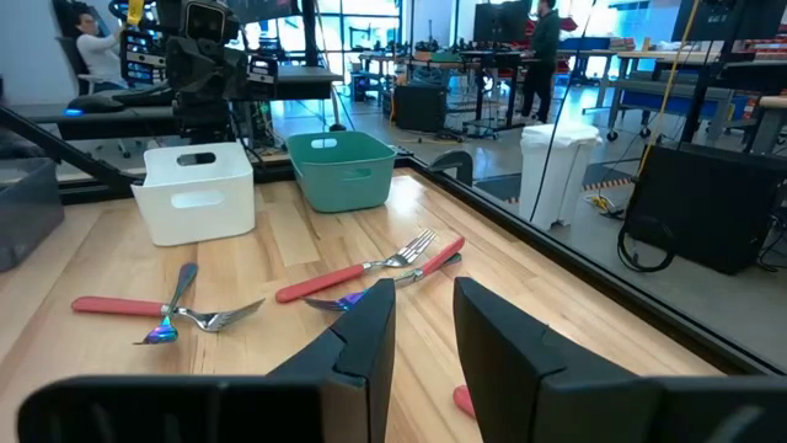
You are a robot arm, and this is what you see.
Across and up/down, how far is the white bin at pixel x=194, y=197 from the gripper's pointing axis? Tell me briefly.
Go 24.6 centimeters to the left and 8.2 centimeters down.
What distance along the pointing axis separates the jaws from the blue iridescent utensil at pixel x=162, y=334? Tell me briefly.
Approx. 17.3 centimeters.
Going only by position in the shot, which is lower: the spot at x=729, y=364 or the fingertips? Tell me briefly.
In the shot, the spot at x=729, y=364 appears lower than the fingertips.
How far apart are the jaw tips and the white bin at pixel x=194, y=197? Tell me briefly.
It's 44.3 centimeters.
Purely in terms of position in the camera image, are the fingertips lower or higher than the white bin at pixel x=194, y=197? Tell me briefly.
The fingertips are lower in the camera image.
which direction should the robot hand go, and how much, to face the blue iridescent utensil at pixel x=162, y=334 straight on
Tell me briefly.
Shift 19.6 centimeters to the left and 14.1 centimeters down.
